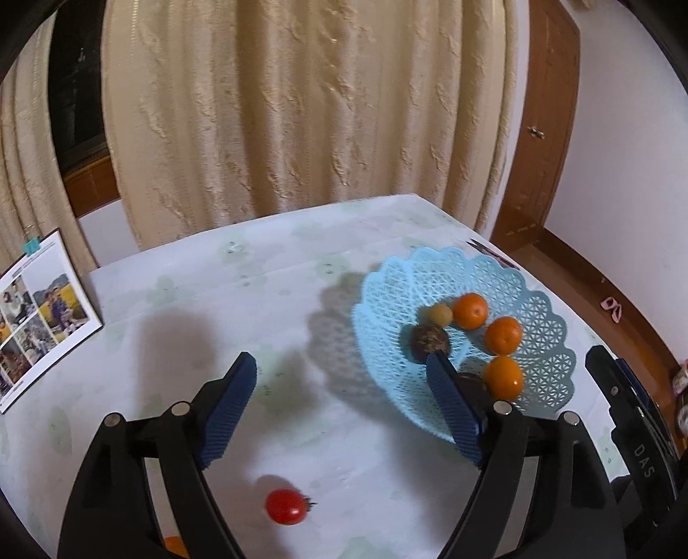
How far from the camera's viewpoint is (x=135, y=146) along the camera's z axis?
14.28 inches

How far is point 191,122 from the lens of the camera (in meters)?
0.37

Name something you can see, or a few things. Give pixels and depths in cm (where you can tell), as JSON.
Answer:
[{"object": "orange fruit", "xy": [175, 545]}, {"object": "small yellowish fruit", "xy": [441, 315], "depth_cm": 24.7}, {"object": "light blue lattice basket", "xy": [546, 318], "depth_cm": 21.3}, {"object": "photo booklet", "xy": [35, 318]}, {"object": "red cherry tomato", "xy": [286, 506], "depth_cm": 12.0}]

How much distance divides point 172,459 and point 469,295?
0.27 metres

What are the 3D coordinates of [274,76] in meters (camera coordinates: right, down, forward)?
(-0.124, -0.385, 0.367)

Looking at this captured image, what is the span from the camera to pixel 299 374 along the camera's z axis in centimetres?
22.1

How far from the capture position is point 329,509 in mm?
135

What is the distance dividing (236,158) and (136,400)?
55.6cm

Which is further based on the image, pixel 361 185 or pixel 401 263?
pixel 361 185

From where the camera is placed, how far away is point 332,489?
0.15 metres

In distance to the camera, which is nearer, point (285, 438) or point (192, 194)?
point (285, 438)

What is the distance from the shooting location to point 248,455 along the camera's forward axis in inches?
6.40

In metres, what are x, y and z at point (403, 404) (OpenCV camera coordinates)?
(0.038, 0.074, 0.146)

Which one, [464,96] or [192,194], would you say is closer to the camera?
[192,194]

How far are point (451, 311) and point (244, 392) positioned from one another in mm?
220

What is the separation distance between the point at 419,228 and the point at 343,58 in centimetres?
39.7

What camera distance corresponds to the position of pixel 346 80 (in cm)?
43.5

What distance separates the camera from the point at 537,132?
3.305ft
